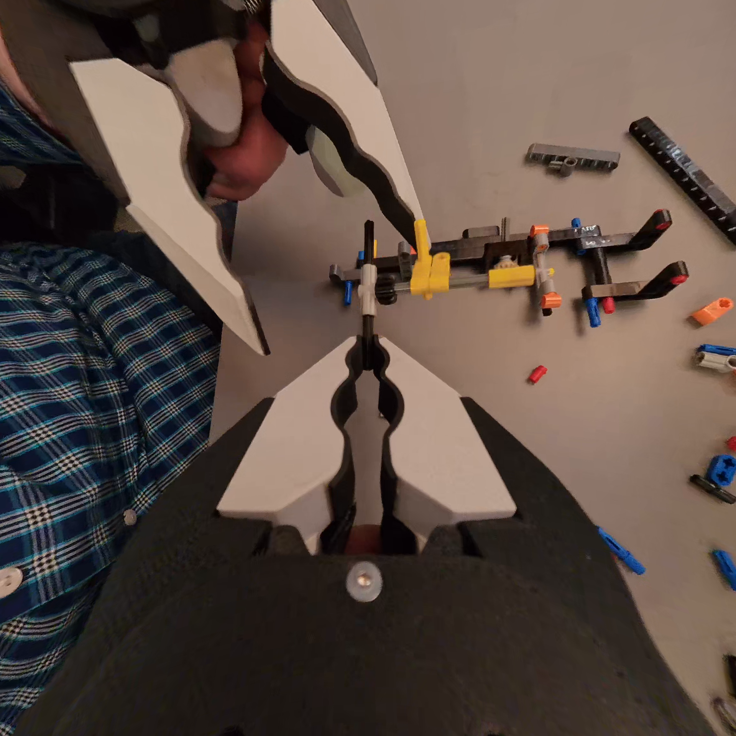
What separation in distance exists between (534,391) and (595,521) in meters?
0.070

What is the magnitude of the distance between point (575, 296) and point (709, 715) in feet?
0.657

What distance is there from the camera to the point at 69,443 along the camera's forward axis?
0.523 ft

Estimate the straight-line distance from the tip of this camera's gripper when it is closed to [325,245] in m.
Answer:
0.115

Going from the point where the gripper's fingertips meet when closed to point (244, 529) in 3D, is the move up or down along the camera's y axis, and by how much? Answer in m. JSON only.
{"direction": "down", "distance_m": 0.046}

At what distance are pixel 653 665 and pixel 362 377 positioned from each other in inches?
6.52

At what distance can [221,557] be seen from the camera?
56 mm

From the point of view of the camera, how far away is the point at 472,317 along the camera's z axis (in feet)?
0.644

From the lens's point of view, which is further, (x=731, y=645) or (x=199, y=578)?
(x=731, y=645)

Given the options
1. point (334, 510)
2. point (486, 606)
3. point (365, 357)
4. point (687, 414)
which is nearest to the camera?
point (486, 606)

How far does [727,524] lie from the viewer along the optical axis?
0.146 m

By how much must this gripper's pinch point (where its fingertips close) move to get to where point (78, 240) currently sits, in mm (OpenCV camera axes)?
(-273, -105, 138)

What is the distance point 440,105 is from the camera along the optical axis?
9.58 inches

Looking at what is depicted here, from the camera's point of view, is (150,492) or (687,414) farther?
(150,492)

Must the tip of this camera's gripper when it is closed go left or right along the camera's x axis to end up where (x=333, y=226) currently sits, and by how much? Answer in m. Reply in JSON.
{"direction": "left", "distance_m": 0.027}

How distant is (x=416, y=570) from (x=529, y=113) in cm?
30.1

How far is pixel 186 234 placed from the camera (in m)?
0.105

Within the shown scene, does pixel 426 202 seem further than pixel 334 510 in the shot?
Yes

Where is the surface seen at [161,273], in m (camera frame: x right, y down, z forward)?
(-0.176, -0.080, 0.263)

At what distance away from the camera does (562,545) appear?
58 mm

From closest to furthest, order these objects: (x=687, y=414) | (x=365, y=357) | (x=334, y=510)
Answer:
1. (x=334, y=510)
2. (x=365, y=357)
3. (x=687, y=414)

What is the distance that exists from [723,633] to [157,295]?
390 millimetres

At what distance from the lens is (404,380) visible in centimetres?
10.2

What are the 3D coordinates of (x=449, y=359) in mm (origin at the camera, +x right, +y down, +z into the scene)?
(51, -5, 192)

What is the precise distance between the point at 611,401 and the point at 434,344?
0.329ft

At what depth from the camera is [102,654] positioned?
0.147 ft

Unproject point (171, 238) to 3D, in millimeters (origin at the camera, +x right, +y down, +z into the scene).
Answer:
(-66, -44, 104)
